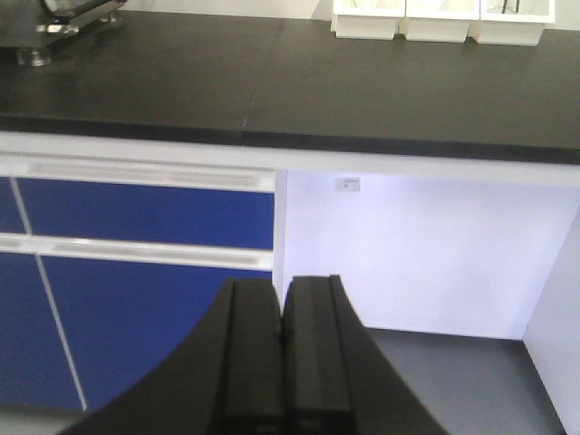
The distance between the lens and point x=548, y=44 is 102 cm.
The distance between the lens and point x=284, y=345 is 9 cm.
The distance between the lens and point x=250, y=40 is 99 cm.
The distance between the lens and point x=256, y=168 is 63 cm.
The distance between the lens and point x=328, y=256 is 114 cm.
The distance between the lens and point x=548, y=157 is 57 cm.
By my estimate, point x=45, y=363 is 89 cm from the camera.
Point x=548, y=157 lies at a distance from point x=548, y=44 of about 61 cm.
